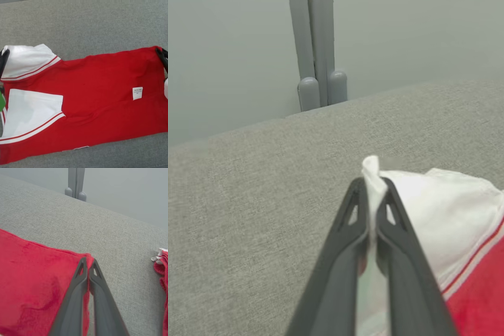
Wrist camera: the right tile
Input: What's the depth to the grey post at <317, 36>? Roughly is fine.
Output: 56cm
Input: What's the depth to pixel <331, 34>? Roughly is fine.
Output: 56cm
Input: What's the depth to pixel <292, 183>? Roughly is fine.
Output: 25cm
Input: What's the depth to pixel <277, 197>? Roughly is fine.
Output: 24cm
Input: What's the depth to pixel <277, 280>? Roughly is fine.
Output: 20cm
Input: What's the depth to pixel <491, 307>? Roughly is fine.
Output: 17cm
